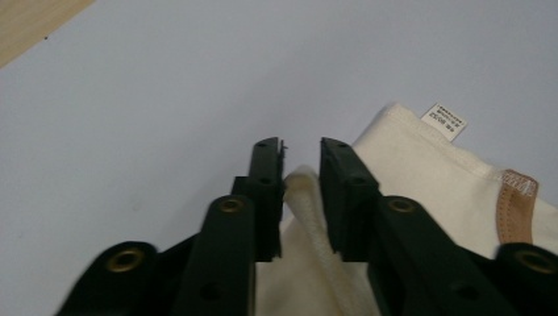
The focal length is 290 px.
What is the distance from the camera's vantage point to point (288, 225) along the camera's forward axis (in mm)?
137

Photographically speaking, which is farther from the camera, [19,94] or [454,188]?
[19,94]

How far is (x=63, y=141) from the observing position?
0.17 m

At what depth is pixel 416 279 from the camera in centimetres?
5.4

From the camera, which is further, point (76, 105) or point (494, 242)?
point (76, 105)

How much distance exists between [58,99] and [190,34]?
0.09 m

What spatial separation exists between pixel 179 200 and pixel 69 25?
0.511 ft

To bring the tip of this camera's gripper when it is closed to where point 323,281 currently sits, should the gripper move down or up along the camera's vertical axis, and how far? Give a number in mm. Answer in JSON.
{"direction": "down", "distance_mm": 50}

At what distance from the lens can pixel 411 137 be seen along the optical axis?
160 millimetres

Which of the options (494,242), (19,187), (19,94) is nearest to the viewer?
(494,242)

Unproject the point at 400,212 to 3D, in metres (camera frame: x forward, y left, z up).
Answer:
(0.071, -0.030, -0.014)

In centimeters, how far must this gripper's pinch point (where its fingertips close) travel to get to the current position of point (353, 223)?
3.6

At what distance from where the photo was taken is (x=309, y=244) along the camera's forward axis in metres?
0.13

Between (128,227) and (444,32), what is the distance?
22.5 cm

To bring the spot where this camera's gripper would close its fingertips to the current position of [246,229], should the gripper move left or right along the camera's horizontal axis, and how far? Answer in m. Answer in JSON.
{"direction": "left", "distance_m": 0.017}

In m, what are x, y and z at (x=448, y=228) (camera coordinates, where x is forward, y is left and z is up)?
(0.142, -0.084, -0.035)

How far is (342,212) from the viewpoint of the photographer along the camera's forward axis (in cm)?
8.2

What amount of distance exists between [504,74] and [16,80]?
0.31m

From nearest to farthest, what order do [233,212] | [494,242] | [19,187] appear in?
1. [233,212]
2. [494,242]
3. [19,187]

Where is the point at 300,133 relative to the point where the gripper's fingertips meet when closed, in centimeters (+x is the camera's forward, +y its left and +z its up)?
(5.2, -0.2, 1.6)

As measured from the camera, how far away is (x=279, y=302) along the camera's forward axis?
11.9 centimetres

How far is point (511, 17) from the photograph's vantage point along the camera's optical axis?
0.19 meters

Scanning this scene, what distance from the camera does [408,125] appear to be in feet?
0.53

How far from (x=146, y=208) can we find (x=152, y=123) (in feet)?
0.17

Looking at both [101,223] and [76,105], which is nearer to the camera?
[101,223]

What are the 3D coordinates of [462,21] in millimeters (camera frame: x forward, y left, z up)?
(188, -122, 91)
